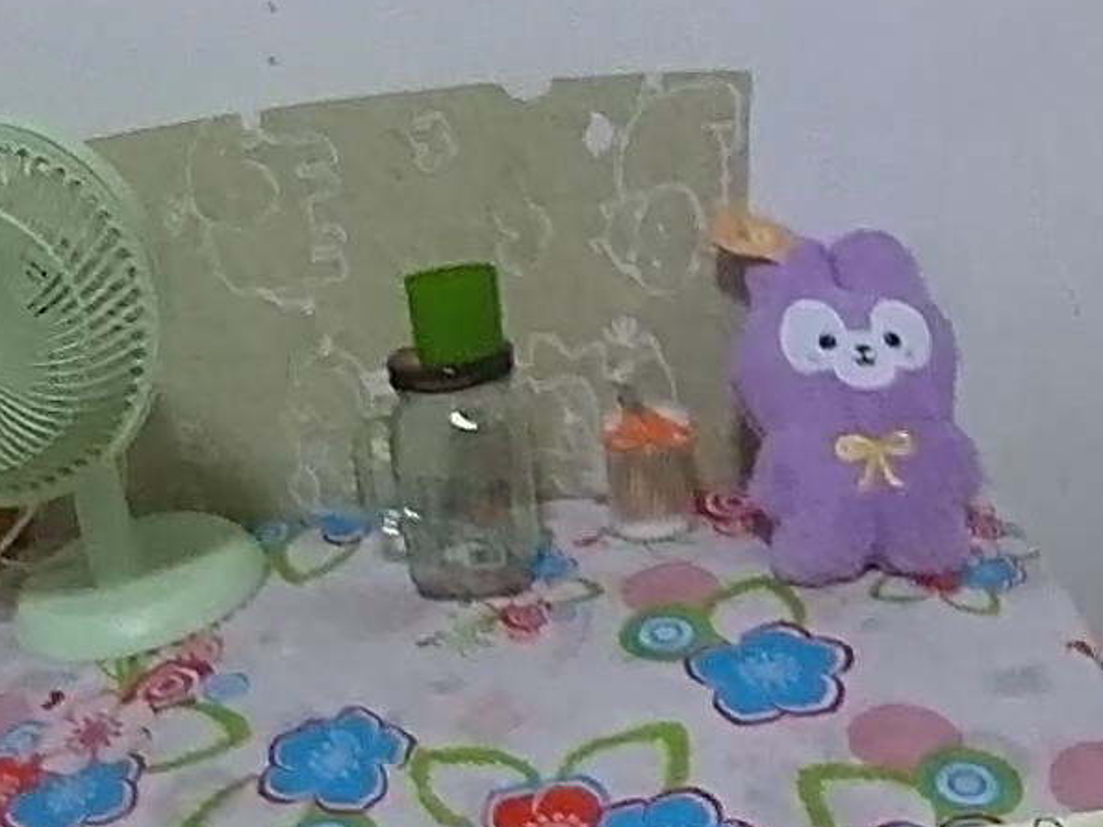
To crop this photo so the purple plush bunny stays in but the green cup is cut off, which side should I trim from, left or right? Left.
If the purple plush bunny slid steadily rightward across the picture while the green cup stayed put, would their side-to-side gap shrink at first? No.
